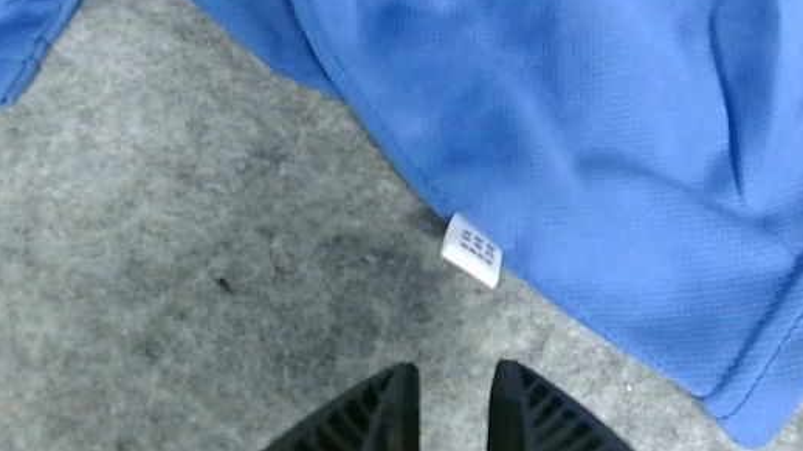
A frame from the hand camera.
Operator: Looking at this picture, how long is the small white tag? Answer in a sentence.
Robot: In real life, the small white tag is about 1.6cm long.
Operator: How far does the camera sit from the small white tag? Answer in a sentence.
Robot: The picture puts the small white tag at a depth of 16.8cm.
